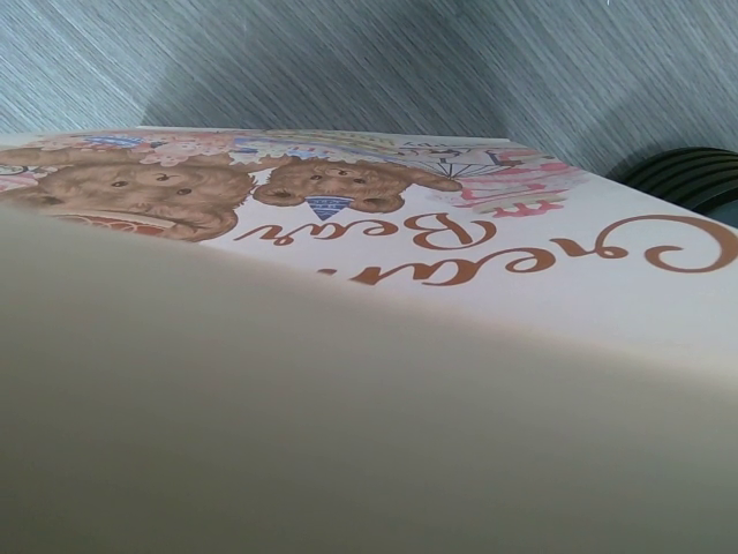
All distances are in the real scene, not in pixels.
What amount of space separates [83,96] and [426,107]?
0.632 feet

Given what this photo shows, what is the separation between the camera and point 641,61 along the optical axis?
228 mm

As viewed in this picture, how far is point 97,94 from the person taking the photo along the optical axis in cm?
25.2

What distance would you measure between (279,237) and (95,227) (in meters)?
0.041

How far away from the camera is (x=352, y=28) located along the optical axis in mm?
232

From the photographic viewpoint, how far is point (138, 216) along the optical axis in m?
0.108

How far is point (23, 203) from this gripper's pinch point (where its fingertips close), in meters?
0.097

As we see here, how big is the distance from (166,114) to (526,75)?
0.649 ft

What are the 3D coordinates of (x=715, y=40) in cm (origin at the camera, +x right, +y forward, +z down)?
(17.2, 22.3, -11.7)

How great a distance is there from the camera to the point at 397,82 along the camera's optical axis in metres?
0.239

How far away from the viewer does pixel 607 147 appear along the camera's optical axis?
0.243 m

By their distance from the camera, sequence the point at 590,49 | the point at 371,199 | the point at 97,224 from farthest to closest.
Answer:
1. the point at 590,49
2. the point at 371,199
3. the point at 97,224

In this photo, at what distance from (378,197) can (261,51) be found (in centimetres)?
15.9

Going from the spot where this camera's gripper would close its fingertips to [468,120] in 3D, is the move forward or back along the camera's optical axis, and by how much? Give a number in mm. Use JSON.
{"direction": "forward", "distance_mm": 94}

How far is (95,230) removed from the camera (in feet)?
0.323

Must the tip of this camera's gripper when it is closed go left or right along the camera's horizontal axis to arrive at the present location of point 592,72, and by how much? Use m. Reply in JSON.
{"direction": "right", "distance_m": 0.117}

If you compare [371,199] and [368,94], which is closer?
[371,199]

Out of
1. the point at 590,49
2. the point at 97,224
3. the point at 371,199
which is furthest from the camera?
the point at 590,49

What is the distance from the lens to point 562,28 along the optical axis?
0.225 m

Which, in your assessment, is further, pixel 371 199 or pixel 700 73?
pixel 700 73

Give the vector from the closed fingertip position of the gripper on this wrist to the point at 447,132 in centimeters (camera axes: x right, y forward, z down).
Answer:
(4.5, 9.7, -9.7)

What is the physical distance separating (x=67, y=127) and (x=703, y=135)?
35.4 cm

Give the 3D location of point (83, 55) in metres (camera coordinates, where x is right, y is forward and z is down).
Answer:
(-0.158, 0.245, -0.121)

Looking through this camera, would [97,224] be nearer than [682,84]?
Yes

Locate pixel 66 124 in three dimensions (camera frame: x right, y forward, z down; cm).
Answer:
(-17.6, 25.8, -8.8)

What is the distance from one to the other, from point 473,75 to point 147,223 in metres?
0.193

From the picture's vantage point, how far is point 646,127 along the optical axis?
0.239m
